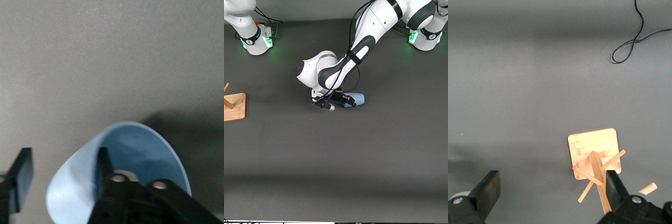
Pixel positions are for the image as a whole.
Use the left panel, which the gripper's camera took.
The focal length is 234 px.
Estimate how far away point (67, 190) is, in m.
0.156
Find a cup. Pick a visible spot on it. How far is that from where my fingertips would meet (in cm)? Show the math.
Where the fingertips would meet: pixel (64, 170), depth ≈ 16.4 cm
Cup: pixel (143, 149), depth ≈ 17.7 cm
Forward = object depth − fingertip depth = 17.7 − 16.4 = 1.3 cm
Right of the fingertips ≈ 5.9 cm
Down from the fingertips ≈ -1.1 cm
Distance = √(forward² + right² + down²) = √(1.3² + 5.9² + (-1.1)²) = 6.1 cm
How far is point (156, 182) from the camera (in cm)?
11.0
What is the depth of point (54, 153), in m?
0.263
